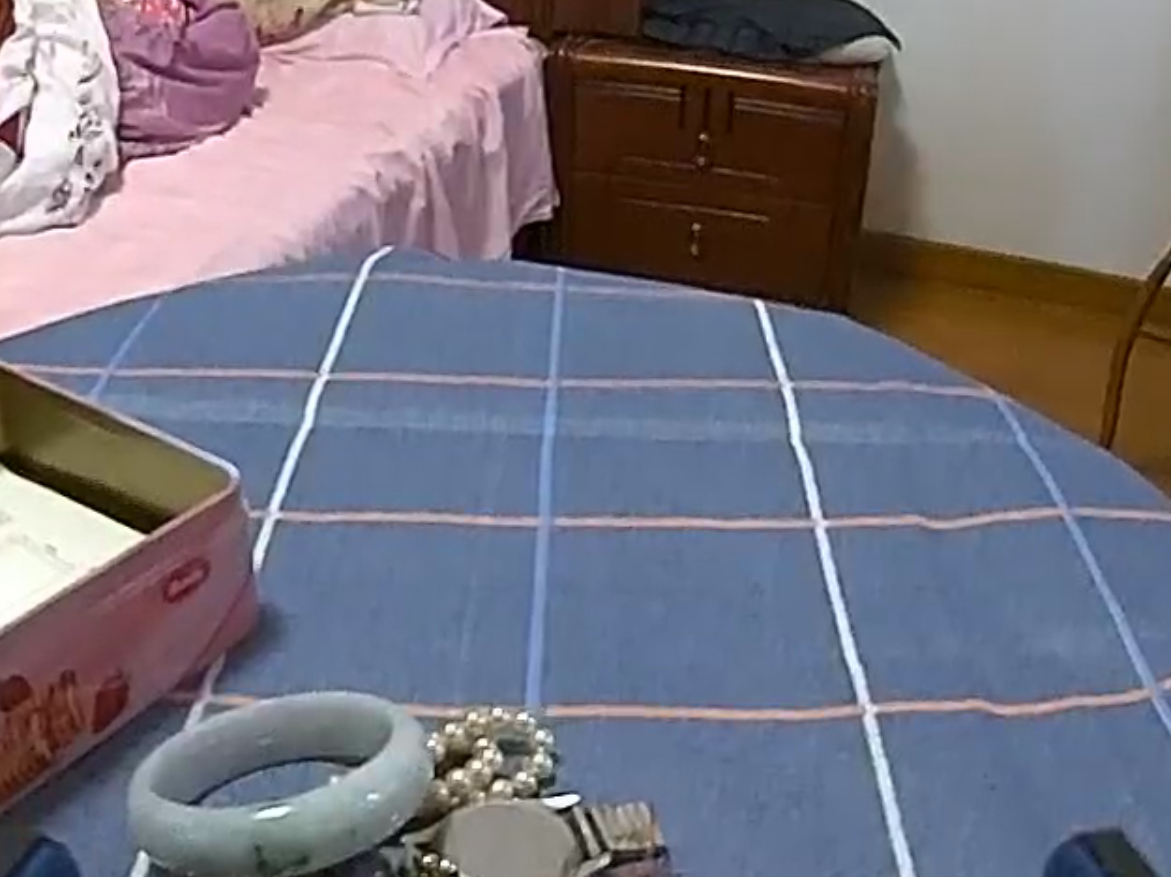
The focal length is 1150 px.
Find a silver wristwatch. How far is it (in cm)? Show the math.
Pixel: (521, 851)
Edges: (452, 864), (663, 846)
Size in the image = sqrt((663 - 452)**2 + (864 - 846)**2) = 212 px
True size ~ 5.0 cm
Depth = focal length * true size / size in the image = 1150 * 5.0 / 212 = 27.1 cm
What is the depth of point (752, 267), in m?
1.84
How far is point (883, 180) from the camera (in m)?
2.10
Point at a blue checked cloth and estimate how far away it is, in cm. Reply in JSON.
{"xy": [962, 585], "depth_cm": 34.9}
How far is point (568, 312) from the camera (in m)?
0.50
